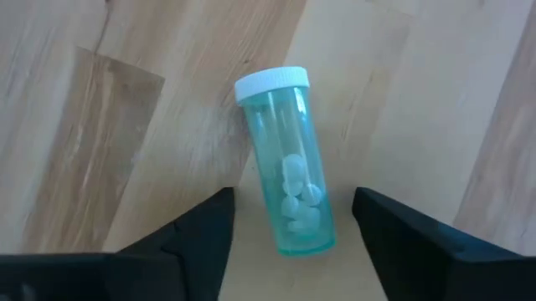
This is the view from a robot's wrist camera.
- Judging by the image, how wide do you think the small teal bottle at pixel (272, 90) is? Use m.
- ~0.023 m
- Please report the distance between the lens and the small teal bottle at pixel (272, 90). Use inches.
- ~3.7 in
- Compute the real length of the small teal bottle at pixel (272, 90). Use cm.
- ~6.7 cm
